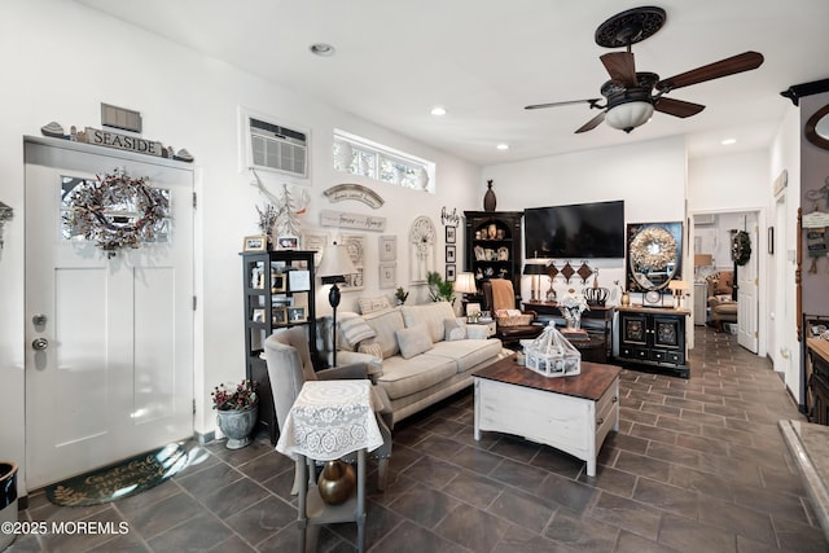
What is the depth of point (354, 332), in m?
3.65
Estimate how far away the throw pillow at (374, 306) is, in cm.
450.4
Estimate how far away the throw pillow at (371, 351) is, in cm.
360.7
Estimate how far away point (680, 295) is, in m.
5.01
